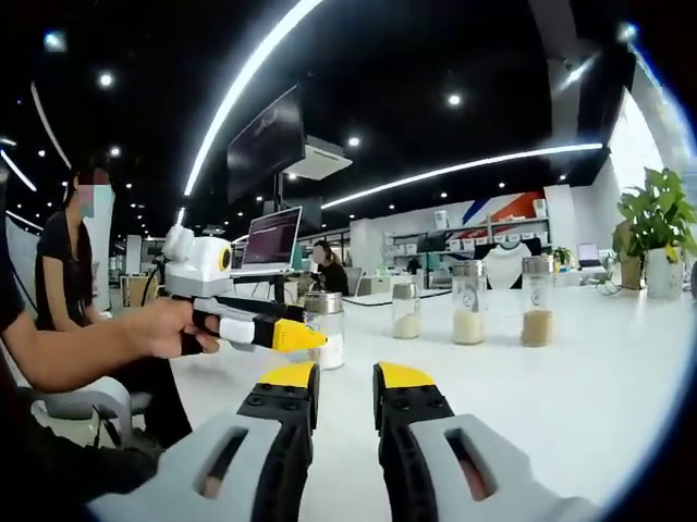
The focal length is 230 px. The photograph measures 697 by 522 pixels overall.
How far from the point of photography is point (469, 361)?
0.23 m

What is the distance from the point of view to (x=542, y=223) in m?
3.39

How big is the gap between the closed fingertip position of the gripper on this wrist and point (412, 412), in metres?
0.06

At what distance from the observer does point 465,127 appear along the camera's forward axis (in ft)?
9.19

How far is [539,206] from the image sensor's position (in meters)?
3.38

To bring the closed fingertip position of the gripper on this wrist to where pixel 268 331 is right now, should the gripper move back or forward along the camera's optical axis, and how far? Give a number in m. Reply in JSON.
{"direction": "forward", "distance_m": 0.067}

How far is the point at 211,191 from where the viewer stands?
453.2cm

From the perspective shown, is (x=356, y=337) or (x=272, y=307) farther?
(x=356, y=337)

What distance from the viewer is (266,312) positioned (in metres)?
0.27

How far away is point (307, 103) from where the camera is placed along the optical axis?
254.2 cm

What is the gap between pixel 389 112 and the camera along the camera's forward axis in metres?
2.73

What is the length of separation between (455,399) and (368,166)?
4673mm

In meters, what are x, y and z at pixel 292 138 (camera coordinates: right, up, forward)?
(-0.187, 0.427, 0.710)

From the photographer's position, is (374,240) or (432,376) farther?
(374,240)

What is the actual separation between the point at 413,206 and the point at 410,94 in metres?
3.60

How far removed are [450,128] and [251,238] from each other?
3.45 metres

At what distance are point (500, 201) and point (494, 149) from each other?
1559mm

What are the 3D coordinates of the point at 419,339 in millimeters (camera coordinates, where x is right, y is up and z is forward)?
(118, -128, 342)

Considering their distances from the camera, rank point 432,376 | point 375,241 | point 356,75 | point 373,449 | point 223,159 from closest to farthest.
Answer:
point 373,449, point 432,376, point 356,75, point 223,159, point 375,241

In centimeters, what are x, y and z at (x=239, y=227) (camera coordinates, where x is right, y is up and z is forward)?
(-292.2, 89.6, 578.1)

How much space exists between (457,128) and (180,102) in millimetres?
4042

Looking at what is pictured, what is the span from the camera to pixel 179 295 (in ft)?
0.63

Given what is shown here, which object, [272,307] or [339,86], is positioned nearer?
[272,307]

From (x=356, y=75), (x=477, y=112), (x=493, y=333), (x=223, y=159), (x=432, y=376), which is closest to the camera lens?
(x=432, y=376)

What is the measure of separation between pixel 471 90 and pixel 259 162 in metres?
2.85

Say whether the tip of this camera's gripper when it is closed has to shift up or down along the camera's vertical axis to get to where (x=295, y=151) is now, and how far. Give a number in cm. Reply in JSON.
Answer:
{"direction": "up", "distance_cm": 42.3}

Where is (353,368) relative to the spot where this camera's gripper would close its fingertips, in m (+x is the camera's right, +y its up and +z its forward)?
(-0.003, -0.070, 0.120)
